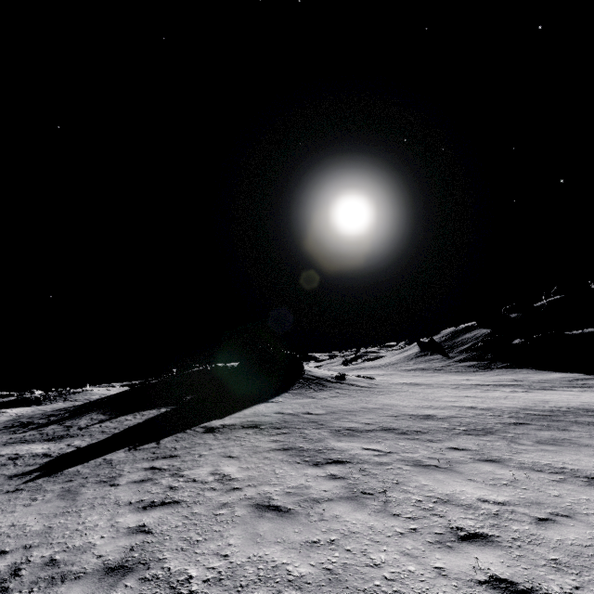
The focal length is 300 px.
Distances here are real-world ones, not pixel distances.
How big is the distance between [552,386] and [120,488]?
104ft

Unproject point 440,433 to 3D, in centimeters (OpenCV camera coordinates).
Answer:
(503, 480, 1042)

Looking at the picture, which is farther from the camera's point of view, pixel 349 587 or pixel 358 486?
pixel 358 486

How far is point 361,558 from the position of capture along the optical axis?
13.6 ft

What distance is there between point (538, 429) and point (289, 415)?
10172mm

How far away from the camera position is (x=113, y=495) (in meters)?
7.29

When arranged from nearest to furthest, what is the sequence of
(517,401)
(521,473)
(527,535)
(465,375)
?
(527,535)
(521,473)
(517,401)
(465,375)

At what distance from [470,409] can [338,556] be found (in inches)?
520

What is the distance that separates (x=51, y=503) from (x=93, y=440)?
8.30 m

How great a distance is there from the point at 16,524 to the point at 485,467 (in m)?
10.6

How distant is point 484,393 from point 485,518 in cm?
1872

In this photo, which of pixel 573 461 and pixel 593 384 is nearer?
pixel 573 461

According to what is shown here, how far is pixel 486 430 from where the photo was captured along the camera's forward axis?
10.6 meters

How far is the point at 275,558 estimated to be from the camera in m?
4.27

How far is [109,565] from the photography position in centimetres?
452

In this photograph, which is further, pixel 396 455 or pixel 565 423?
pixel 565 423

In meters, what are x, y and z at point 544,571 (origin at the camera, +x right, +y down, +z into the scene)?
(3.07, 3.41, 3.69)

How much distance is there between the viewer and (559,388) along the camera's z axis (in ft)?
77.8

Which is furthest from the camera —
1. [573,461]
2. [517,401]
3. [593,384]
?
[593,384]

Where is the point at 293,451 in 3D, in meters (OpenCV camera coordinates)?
(-0.10, 4.88, 9.38)

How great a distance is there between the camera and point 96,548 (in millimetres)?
5016

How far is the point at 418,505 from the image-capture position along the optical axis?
5531 mm

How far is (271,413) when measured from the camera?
1584 centimetres
